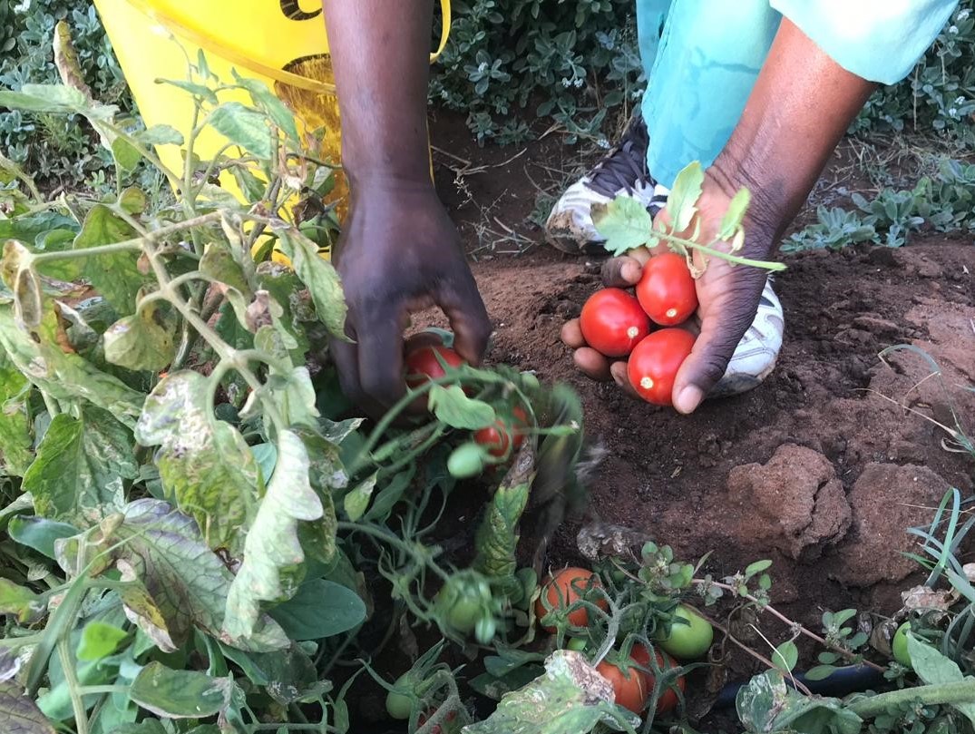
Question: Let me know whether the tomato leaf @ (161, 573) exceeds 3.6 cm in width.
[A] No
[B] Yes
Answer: [B] Yes

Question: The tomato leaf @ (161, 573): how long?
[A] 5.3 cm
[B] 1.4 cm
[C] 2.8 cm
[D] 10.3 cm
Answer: [D] 10.3 cm

